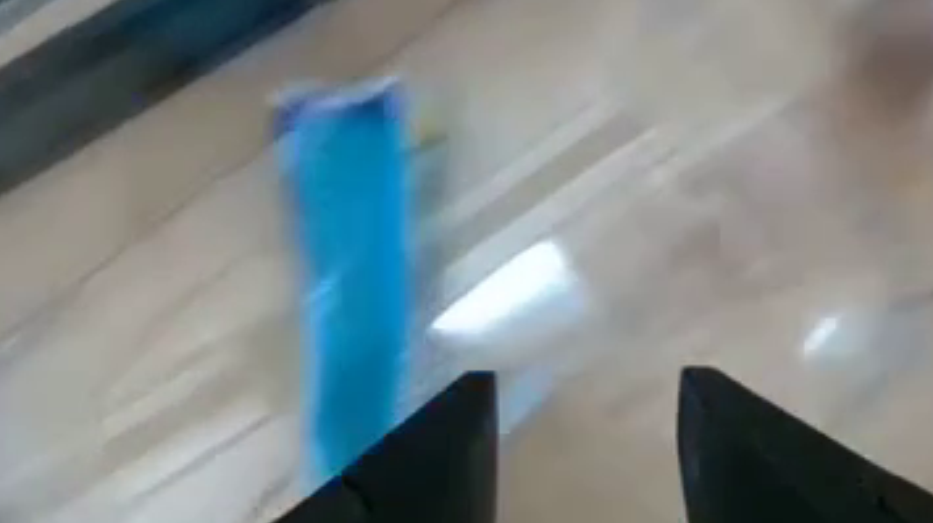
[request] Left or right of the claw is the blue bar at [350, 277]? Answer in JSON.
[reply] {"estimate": "left"}
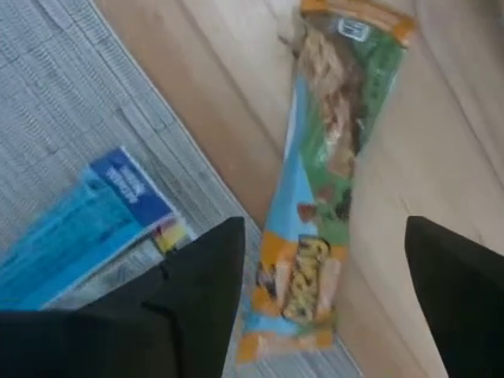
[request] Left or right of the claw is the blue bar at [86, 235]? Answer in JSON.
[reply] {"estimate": "left"}
